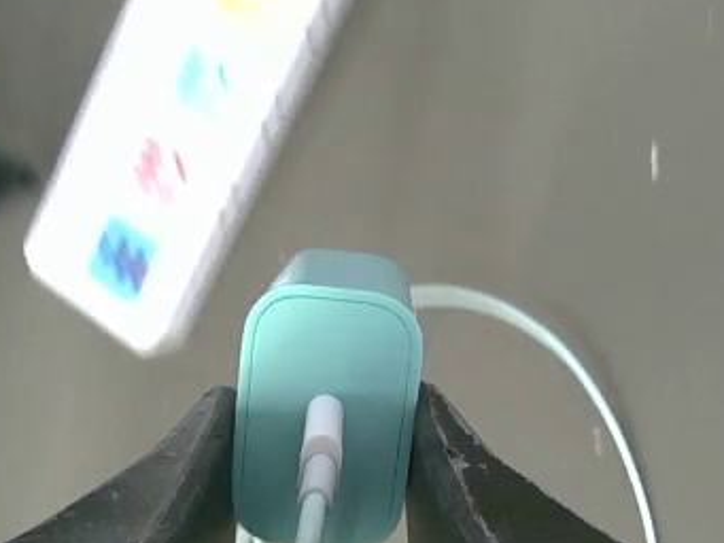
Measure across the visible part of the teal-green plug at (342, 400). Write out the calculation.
Actual size ≈ 2.7 cm
Edge pixels: (239, 389), (414, 409)
Size in the image = √((414 − 239)² + (409 − 389)²) = 176 px
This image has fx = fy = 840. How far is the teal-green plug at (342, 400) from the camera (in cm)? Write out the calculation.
Distance from the camera = focal length × actual size ÷ size in the image = 840 × 2.7 ÷ 176 = 12.9 cm
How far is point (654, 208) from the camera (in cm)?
30.5
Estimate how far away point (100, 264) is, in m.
0.365
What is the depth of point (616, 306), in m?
0.313
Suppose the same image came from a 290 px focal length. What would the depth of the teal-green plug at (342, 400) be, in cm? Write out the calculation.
Distance from the camera = focal length × actual size ÷ size in the image = 290 × 2.7 ÷ 176 = 4.4 cm
